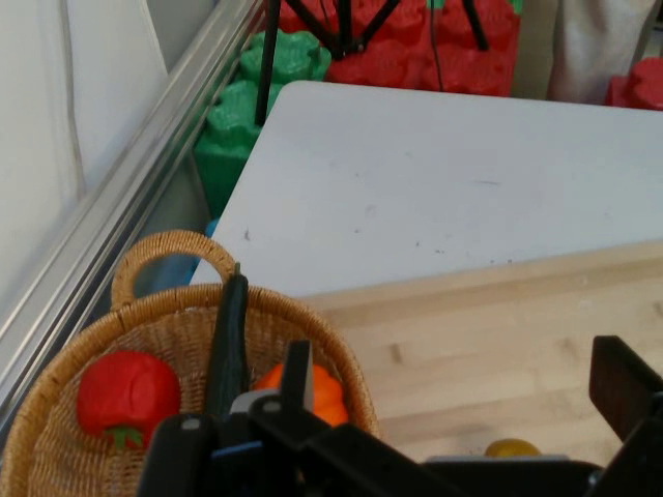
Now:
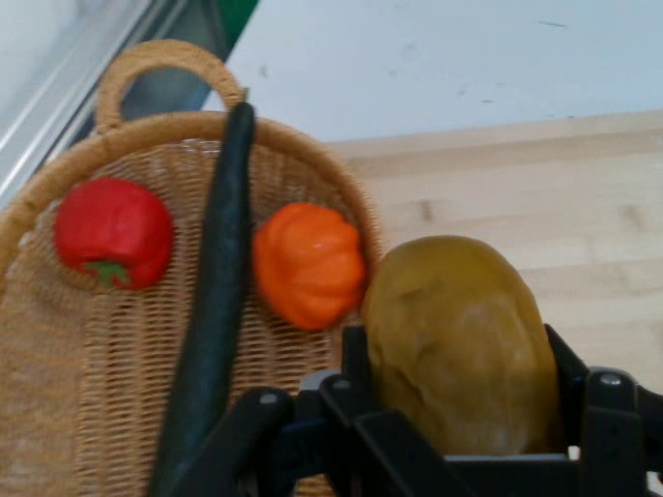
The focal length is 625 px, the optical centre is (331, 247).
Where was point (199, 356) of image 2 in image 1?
out of view
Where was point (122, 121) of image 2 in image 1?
[134, 299]
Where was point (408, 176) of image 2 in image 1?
[378, 323]
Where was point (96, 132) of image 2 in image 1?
[111, 310]
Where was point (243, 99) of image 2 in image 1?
[236, 272]
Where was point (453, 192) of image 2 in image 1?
[417, 335]
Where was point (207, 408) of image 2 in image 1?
out of view
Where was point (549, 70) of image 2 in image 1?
[487, 223]
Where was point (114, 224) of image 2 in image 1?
[131, 393]
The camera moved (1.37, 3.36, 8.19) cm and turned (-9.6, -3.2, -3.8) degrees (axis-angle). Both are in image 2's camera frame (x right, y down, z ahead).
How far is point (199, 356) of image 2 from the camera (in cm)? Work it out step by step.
Same point in image 1: out of view, so can't triangulate
Estimated depth ≈ 36.1 cm
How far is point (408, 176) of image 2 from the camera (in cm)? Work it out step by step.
Same point in image 1: (378, 323)
Lens distortion: small
With the camera's turn undone = (378, 323) rotated by (9.6, 3.2, 3.8) degrees = (411, 222)
Parallax in y = 222 - 176 = 46 px
Pixels from centre = 222 - 247 = -25 px
Depth = (focal length · move down - pixels from centre · move ahead) / parallax = (625 · 3.36 - (-25) · 8.19) / 46 = (2100 - (-204.75)) / 46 = 2304.75 / 46 = 50.1 cm
